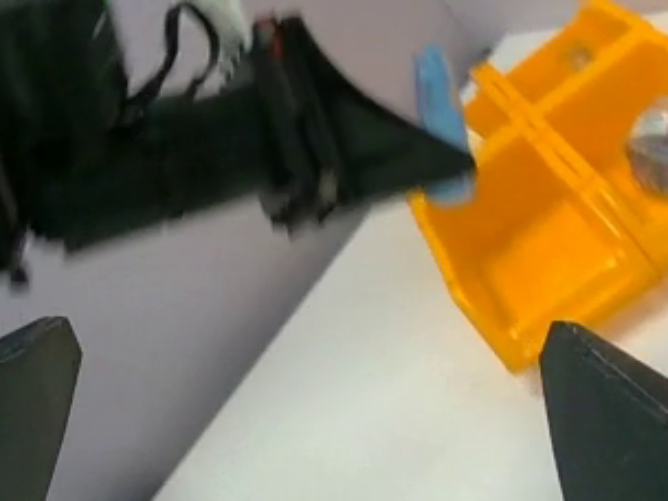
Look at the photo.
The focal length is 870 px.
<question>Compare the depth of point [570, 247] and point [78, 442]. Which is farther?</question>
<answer>point [78, 442]</answer>
<question>Can you tell me which is farther away, point [651, 238] or point [526, 27]?</question>
<answer>point [526, 27]</answer>
<question>How far is point [262, 486] located from point [526, 27] (inches)? No need to be exact. Just the number.</question>
<answer>23</answer>
<question>What's the range from the camera to point [262, 486] (inches)? No need to be exact. Just the number.</question>
<answer>29</answer>
<question>distance from camera to point [170, 223] (inches)? No need to be exact. Just the number.</question>
<answer>15</answer>
